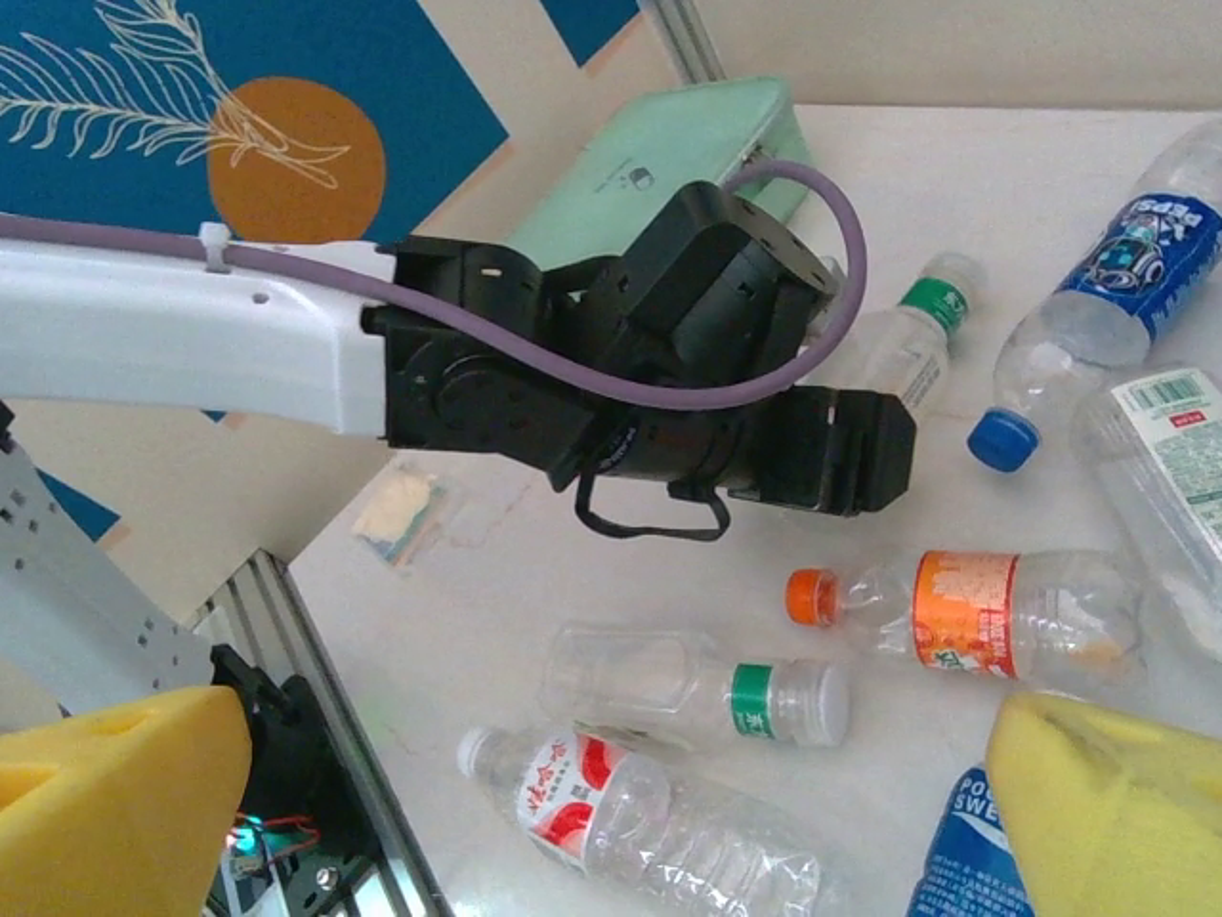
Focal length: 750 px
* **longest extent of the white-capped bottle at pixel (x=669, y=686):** 16.9 centimeters.
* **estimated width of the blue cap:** 3.0 centimeters.
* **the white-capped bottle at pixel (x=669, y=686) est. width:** 5.7 centimeters.
